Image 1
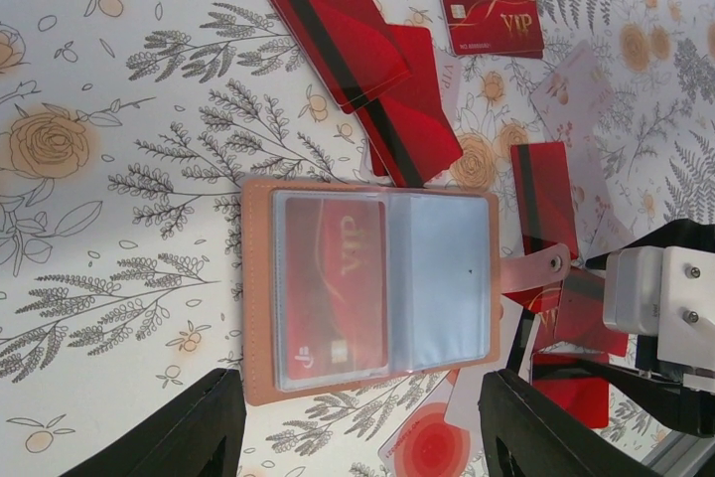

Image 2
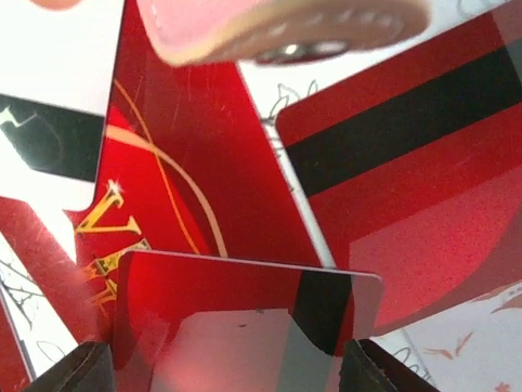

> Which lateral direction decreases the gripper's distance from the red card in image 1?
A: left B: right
B: right
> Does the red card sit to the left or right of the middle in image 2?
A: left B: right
B: right
